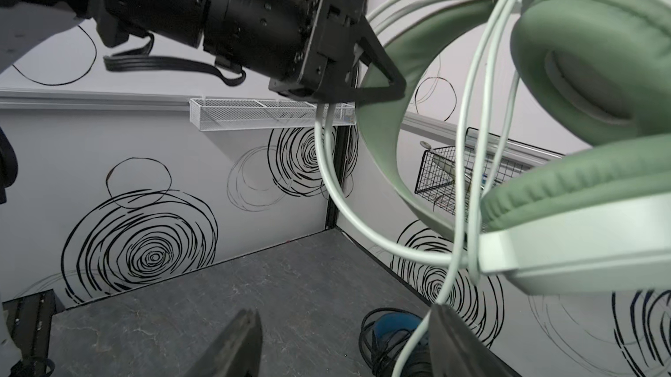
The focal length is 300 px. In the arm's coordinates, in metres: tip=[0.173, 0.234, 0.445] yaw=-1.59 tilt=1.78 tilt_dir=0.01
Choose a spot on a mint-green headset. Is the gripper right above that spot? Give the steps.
Mint-green headset: at (646, 40)
Spot straight below the gripper: below the image
Offset right in the image ~ 0.112 m
Offset up in the image ~ 0.046 m
Image right, in the arm's axes = (cos(yaw), sin(yaw)) = (cos(-1.59), sin(-1.59)) = (-0.019, -1.000)
Image up, in the arm's axes = (-sin(yaw), cos(yaw)) = (1.000, -0.019)
Move = offset right * image right + offset up * image up = 0.112 * (-0.019, -1.000) + 0.046 * (1.000, -0.019) = (0.044, -0.113) m
Goal = tip + move = (0.173, 0.234) + (0.044, -0.113) = (0.217, 0.121) m
Distance to move = sqrt(0.044**2 + (-0.113)**2) = 0.121 m
Lined up (within 0.02 m)? 0.121 >= 0.02, so no
